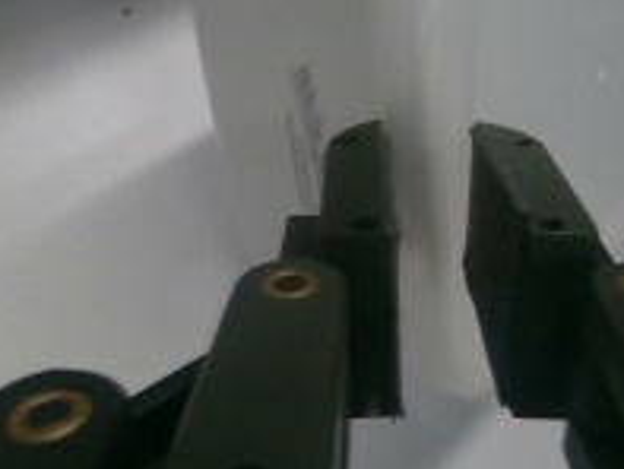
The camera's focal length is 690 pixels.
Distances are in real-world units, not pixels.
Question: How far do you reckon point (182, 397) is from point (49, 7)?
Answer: 15.2 centimeters

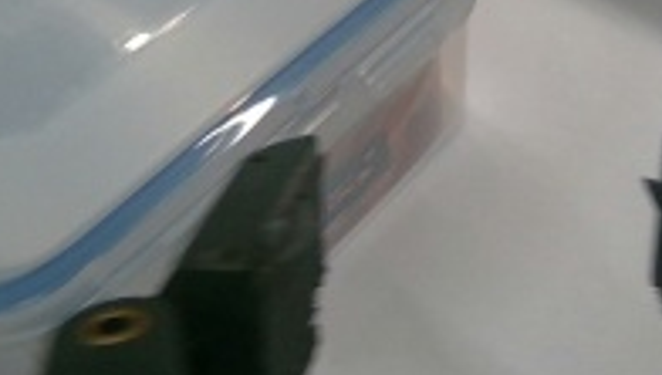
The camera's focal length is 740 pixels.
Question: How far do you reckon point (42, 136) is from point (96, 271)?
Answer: 2.6 centimeters

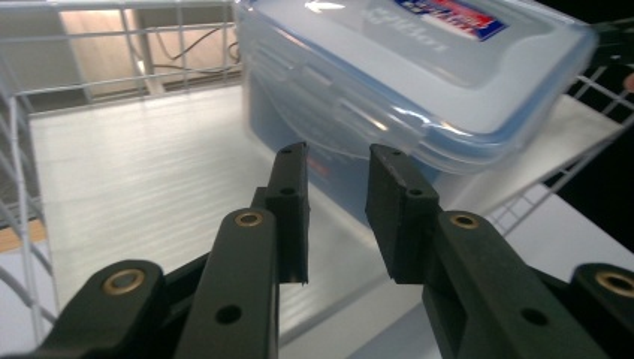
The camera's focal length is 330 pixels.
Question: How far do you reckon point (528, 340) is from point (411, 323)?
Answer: 32.3 centimeters

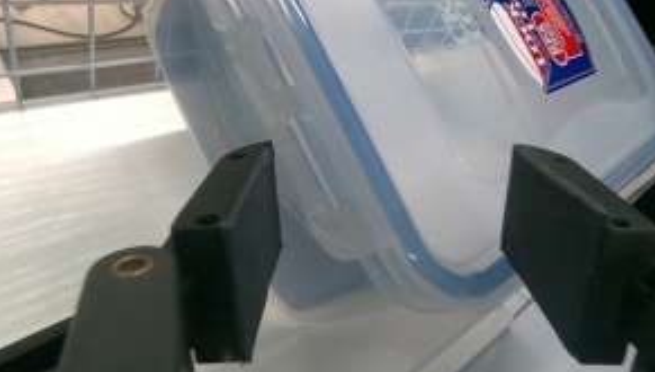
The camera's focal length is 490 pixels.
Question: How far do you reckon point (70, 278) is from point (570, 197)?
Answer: 12.9 centimeters

